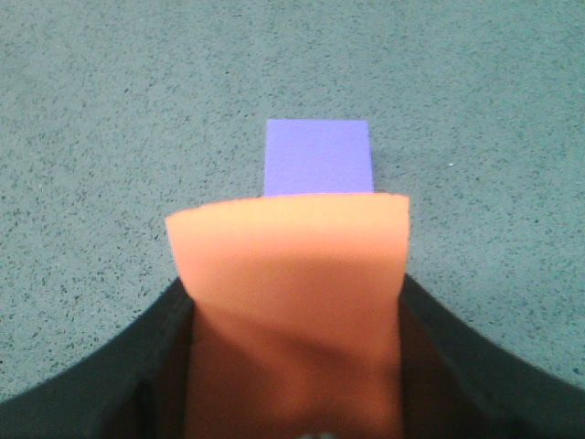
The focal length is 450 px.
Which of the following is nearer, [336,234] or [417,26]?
[336,234]

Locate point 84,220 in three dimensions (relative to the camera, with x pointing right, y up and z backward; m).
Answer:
(-0.140, -0.015, -0.302)

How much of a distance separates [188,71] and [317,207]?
0.30 meters

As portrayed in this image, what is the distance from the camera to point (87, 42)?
15.39 inches

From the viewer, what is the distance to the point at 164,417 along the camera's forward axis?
0.08m

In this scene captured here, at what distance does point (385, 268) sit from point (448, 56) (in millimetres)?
329

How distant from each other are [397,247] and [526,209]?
0.24m

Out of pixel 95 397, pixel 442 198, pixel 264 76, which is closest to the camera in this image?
pixel 95 397

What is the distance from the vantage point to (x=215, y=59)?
0.38 m

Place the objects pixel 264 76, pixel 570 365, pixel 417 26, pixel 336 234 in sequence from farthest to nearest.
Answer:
pixel 417 26 > pixel 264 76 > pixel 570 365 > pixel 336 234

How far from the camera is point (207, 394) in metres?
0.10

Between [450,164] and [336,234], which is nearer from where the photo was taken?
[336,234]

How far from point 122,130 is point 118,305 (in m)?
0.14

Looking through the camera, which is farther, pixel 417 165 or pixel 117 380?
pixel 417 165

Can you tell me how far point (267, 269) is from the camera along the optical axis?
0.10 meters

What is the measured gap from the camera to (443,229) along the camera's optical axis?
299mm

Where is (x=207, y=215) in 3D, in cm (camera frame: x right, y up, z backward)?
(-2.0, -0.4, -10.4)

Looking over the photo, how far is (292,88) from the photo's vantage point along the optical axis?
1.193 feet

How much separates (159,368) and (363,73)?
0.33 meters

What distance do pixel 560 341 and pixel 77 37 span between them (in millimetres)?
430

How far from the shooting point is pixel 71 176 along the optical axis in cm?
32.0

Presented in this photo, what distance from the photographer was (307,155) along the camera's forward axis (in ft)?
0.84

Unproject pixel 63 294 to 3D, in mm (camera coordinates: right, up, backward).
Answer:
(-140, -59, -276)
